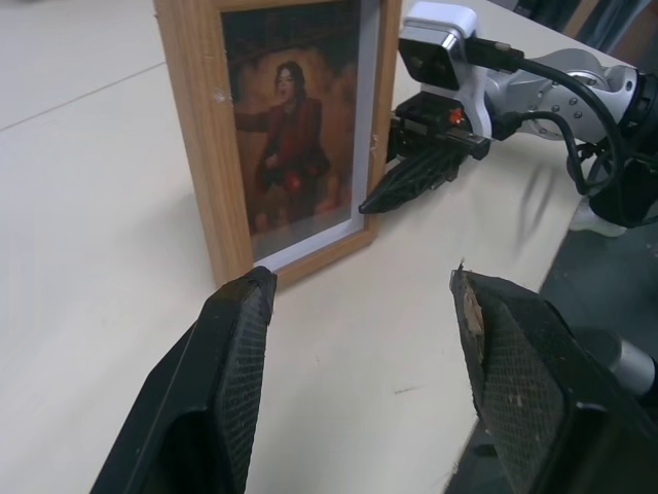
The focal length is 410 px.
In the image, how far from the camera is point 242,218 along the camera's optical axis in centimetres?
20.0

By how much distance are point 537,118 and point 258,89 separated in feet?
0.75

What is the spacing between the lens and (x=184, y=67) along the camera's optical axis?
5.85 inches

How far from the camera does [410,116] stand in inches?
10.91

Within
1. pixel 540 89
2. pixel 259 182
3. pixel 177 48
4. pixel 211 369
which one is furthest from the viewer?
pixel 540 89

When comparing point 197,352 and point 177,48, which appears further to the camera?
point 177,48

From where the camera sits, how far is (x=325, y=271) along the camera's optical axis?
0.27 metres

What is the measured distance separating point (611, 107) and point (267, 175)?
260mm

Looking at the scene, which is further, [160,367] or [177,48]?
[177,48]

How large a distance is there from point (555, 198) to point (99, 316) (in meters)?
0.37

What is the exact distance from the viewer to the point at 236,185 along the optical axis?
0.614ft

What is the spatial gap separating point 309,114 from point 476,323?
15.2 cm

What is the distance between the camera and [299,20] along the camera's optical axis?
172 millimetres

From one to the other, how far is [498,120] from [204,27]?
23.6cm

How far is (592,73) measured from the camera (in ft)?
0.95

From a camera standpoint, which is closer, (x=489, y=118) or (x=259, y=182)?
(x=259, y=182)

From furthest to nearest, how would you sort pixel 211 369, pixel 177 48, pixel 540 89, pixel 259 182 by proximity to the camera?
pixel 540 89
pixel 259 182
pixel 177 48
pixel 211 369

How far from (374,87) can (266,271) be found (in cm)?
15.0

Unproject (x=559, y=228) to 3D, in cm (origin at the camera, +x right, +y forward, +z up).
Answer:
(19.3, 33.5, 1.7)

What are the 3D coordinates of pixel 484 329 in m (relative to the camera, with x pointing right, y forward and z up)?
(0.032, 0.082, -0.017)

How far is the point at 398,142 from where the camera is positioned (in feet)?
0.96

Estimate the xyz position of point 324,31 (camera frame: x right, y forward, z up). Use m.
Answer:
(-0.003, 0.183, 0.100)

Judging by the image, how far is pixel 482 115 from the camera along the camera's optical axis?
11.17 inches
